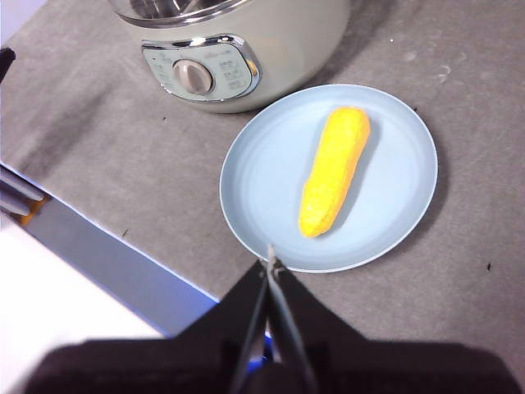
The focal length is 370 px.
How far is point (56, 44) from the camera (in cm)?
64.8
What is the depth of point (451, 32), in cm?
40.5
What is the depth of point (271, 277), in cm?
11.2
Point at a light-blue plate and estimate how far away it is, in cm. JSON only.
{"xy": [254, 188], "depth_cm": 37.4}
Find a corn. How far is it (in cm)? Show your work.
Position in the image: (334, 169)
Opposite edges: (310, 237), (354, 107)
Apparent size = sqrt((354 - 310)**2 + (237 - 107)**2) = 137 px
Real size ~ 12.7 cm
Depth = focal length * real size / apparent size = 370 * 12.7 / 137 = 34.3 cm
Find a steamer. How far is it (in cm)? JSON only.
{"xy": [287, 48], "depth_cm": 36.0}
